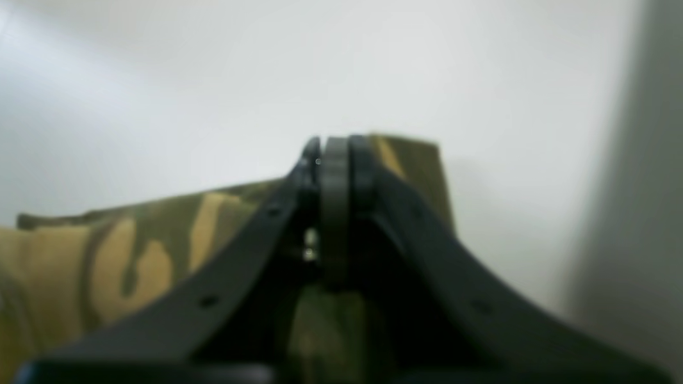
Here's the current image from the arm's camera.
- camera depth of the spot at (x=475, y=47): 14.9 cm.
- camera depth of the spot at (x=580, y=100): 13.5 cm.
- camera depth of the spot at (x=552, y=88): 13.8 cm.
- camera depth of the spot at (x=43, y=128): 22.8 cm.
